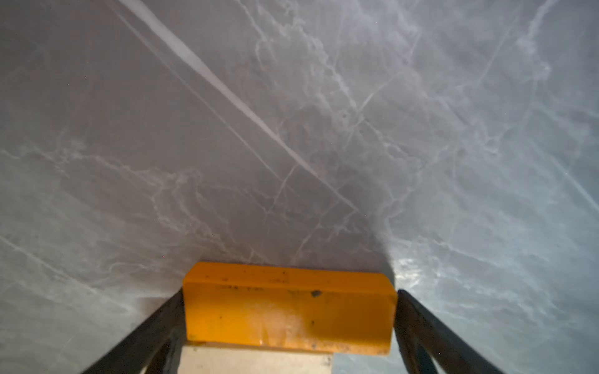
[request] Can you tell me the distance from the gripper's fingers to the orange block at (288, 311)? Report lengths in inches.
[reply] 0.4 inches
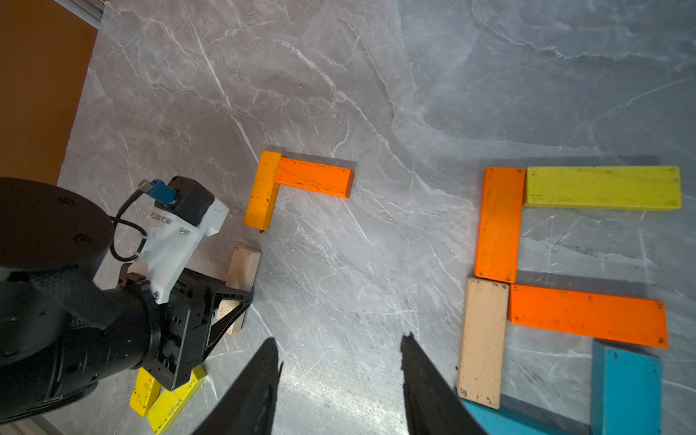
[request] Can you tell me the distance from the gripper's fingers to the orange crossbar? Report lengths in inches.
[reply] 7.9 inches
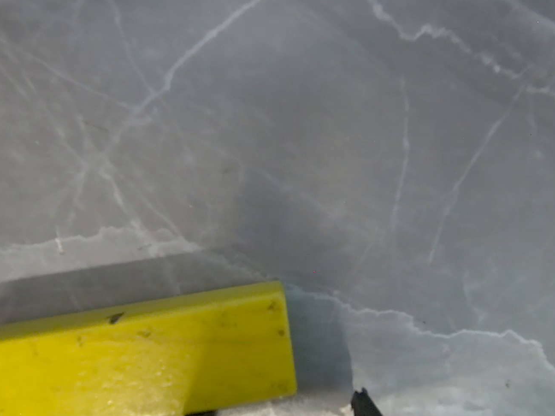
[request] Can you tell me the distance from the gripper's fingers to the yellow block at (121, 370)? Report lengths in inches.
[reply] 2.0 inches
